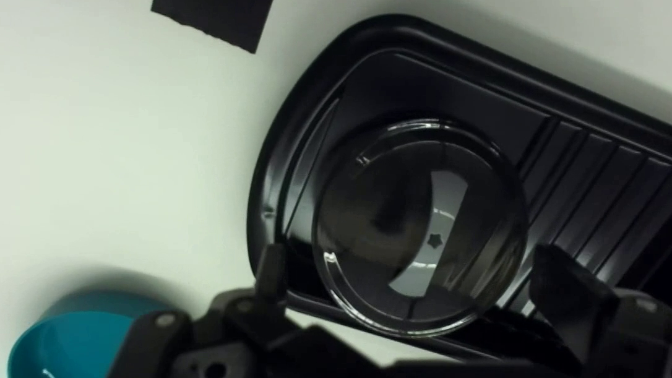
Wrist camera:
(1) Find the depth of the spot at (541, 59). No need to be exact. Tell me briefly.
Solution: 22 cm, roughly.
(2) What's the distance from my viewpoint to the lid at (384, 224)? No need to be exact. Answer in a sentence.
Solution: The depth is 23 cm.
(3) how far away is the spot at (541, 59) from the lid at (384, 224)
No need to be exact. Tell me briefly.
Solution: Somewhere around 11 cm.
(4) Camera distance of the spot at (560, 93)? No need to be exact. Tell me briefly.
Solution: Roughly 20 cm from the viewpoint.
